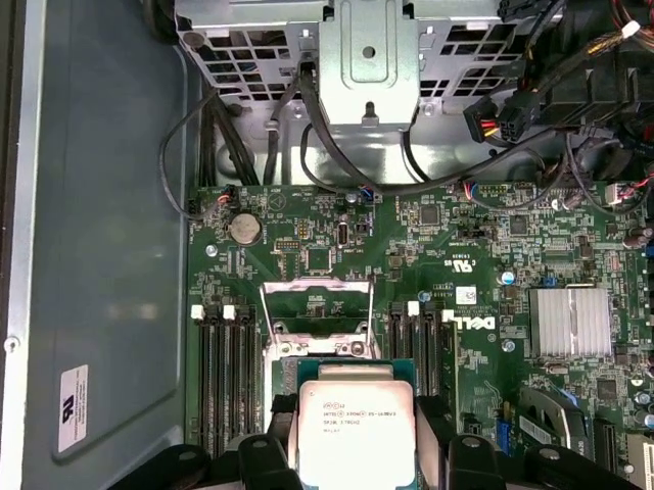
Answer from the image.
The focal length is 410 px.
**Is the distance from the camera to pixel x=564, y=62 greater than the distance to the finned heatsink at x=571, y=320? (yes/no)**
no

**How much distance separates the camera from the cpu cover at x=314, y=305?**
about 26.7 cm

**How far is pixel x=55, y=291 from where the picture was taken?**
about 14.0 cm

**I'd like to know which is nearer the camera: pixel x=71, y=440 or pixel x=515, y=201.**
pixel x=71, y=440

